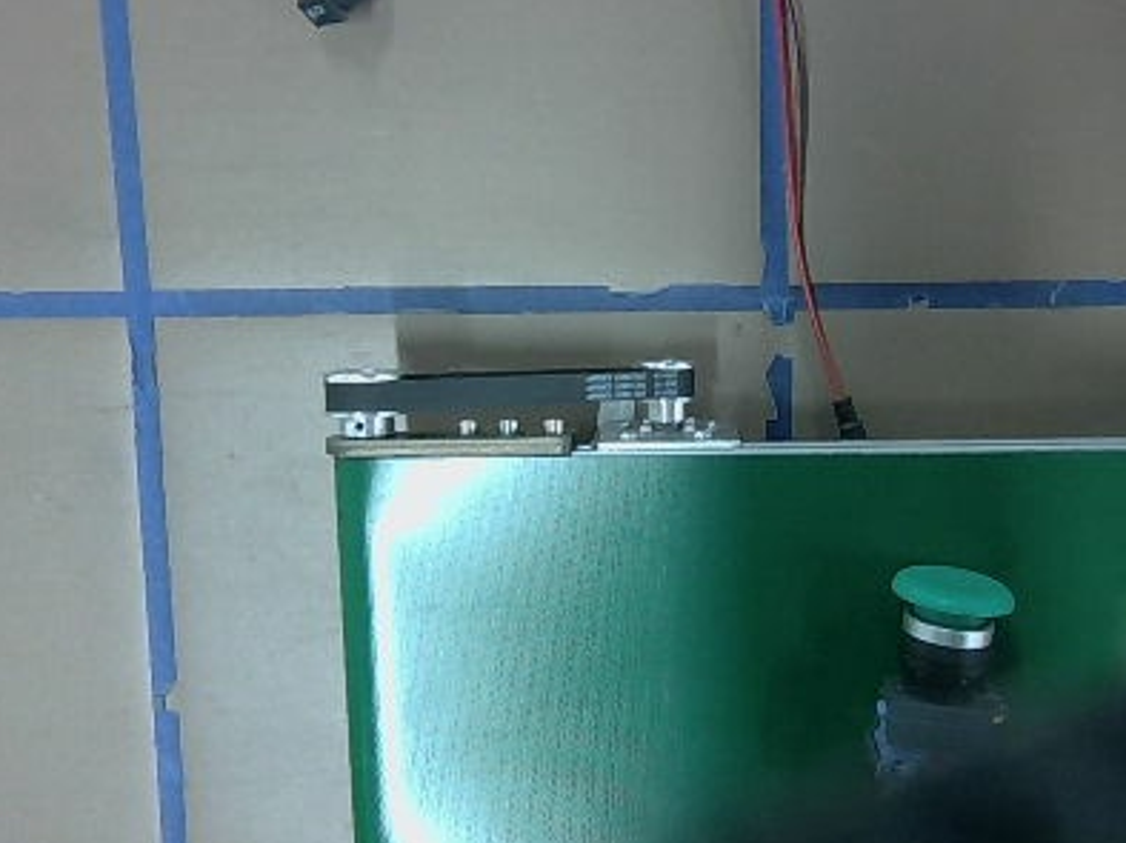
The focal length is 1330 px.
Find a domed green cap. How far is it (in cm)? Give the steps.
Location: (950, 595)
Endpoints: (898, 597), (1013, 597)
Span in the image = 1013 − 898 = 115 px
Actual span ≈ 3.7 cm
Depth = focal length × actual span / span in the image = 1330 × 3.7 / 115 = 42.8 cm
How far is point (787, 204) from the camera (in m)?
0.49
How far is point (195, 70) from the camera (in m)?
0.49
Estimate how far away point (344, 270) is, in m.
0.50
